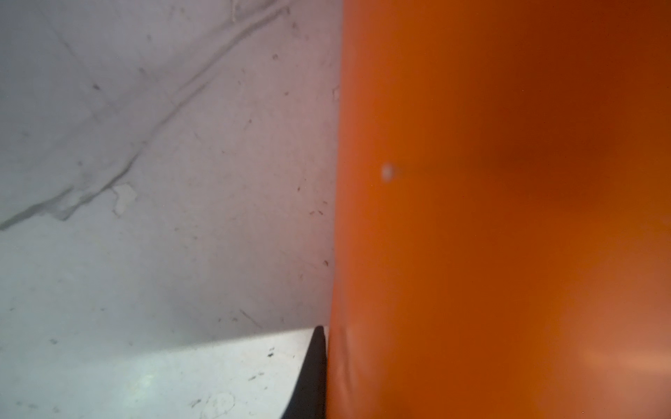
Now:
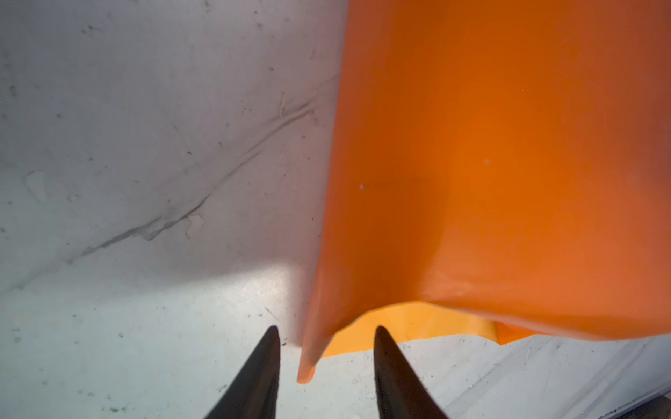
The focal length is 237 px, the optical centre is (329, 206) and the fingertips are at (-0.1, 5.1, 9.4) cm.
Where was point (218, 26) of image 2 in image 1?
out of view
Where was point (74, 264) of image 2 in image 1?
out of view
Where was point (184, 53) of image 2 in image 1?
out of view
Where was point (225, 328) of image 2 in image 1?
[189, 334]
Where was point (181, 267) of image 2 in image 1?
[116, 258]
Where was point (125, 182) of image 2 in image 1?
[10, 136]
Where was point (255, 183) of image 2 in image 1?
[205, 134]
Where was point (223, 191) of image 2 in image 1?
[158, 148]
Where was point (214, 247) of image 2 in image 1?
[157, 230]
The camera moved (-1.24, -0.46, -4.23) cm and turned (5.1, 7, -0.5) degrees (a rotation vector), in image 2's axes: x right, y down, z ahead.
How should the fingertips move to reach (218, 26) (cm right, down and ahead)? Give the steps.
Match in image 1: out of view, so can't triangulate
Depth ≈ 9.6 cm
Right of the camera ≈ -4.5 cm
Down from the camera ≈ -6.9 cm
Offset = (right, down, depth) − fingertips = (-4.5, -6.9, 9.6) − (-0.1, 5.1, 9.4) = (-4.4, -12.0, 0.2) cm
If I closed now, would that point be between the fingertips? no
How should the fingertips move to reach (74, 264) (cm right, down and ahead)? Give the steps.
Match in image 1: out of view, so can't triangulate
Depth ≈ 9.9 cm
Right of the camera = (x − centre x) × depth ÷ focal length = (74 − 329) × 9.9 ÷ 237 = -10.7 cm
Down from the camera = (y − centre y) × depth ÷ focal length = (264 − 206) × 9.9 ÷ 237 = 2.4 cm
Offset = (right, down, depth) − fingertips = (-10.7, 2.4, 9.9) − (-0.1, 5.1, 9.4) = (-10.6, -2.7, 0.5) cm
If I closed now, would that point be between the fingertips? no
